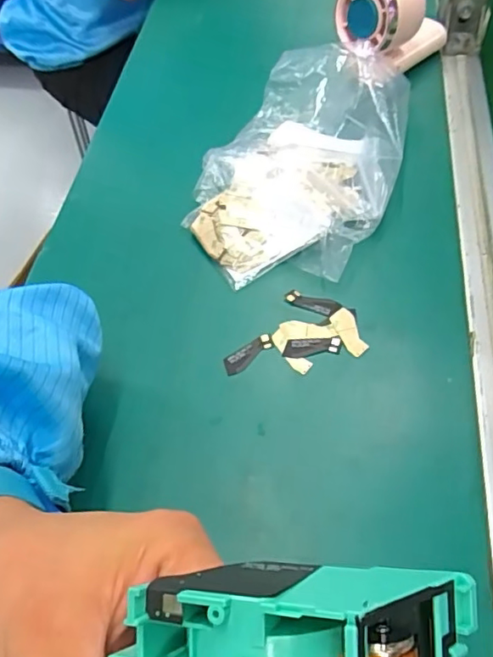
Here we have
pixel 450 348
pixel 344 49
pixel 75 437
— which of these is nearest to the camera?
pixel 75 437

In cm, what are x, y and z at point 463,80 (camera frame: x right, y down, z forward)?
(20.5, -23.0, 53.0)

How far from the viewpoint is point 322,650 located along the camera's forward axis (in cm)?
11.1

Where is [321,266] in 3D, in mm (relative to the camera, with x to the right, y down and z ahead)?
(53, -41, 386)

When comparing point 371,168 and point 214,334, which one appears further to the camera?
point 371,168

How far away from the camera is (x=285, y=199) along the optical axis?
0.41 metres

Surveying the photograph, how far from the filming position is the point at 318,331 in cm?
35.7

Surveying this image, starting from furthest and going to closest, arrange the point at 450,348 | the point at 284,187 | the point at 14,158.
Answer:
the point at 14,158, the point at 284,187, the point at 450,348

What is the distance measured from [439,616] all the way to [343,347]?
0.782ft

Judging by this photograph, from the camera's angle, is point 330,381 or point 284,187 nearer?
point 330,381

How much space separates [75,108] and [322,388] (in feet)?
2.47

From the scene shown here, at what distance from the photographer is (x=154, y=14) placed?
0.65 metres

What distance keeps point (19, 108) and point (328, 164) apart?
1717 mm

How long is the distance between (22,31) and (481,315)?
0.79 metres

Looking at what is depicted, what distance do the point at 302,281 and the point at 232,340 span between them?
6.7 centimetres

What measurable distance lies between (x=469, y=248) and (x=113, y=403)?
10.63 inches

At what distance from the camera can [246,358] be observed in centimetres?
35.0

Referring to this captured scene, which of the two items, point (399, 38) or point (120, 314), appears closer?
point (120, 314)

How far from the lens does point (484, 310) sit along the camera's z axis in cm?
36.4

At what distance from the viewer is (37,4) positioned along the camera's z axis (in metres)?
0.83

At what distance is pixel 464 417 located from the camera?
1.036 ft

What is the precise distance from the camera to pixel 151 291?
38.9 centimetres

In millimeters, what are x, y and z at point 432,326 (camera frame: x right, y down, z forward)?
(123, 0, 359)
